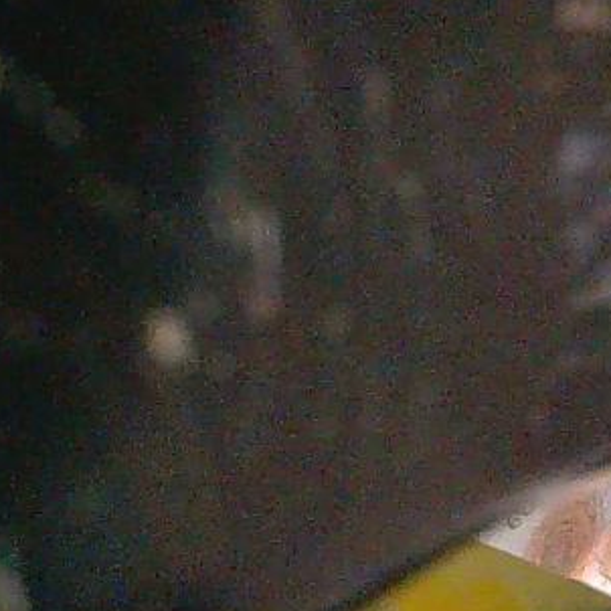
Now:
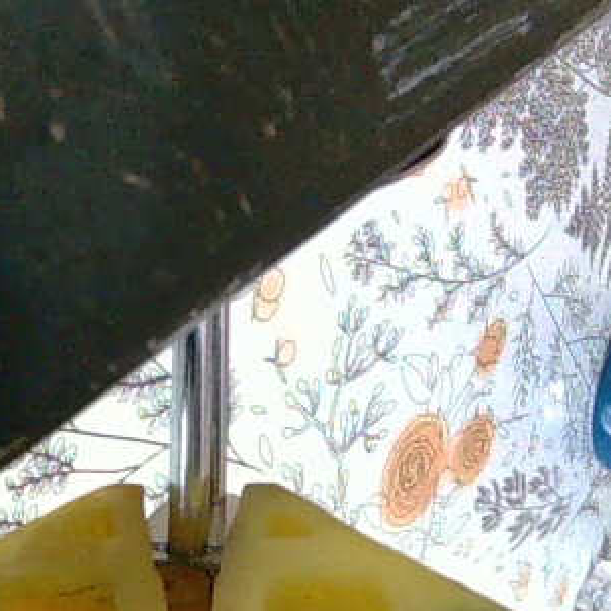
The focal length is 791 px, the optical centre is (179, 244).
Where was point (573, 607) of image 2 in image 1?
out of view
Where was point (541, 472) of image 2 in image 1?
out of view
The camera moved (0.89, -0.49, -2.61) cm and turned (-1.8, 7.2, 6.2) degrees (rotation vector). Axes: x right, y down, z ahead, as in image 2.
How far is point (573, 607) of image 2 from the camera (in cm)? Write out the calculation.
Match in image 1: out of view, so can't triangulate
Estimated depth ≈ 40.1 cm
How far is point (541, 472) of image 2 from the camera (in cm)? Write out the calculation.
Match in image 1: out of view, so can't triangulate
Estimated depth ≈ 33.5 cm
